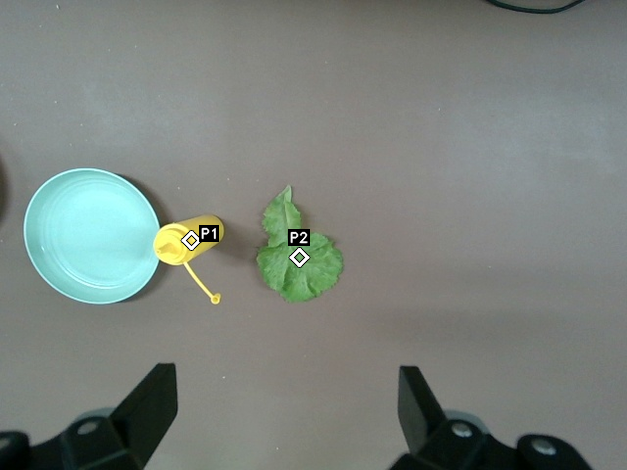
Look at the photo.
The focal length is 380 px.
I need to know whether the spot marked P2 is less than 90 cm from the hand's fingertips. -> Yep.
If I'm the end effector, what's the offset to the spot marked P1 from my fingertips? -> Left by 12.7 cm, then up by 2.5 cm, then forward by 26.9 cm.
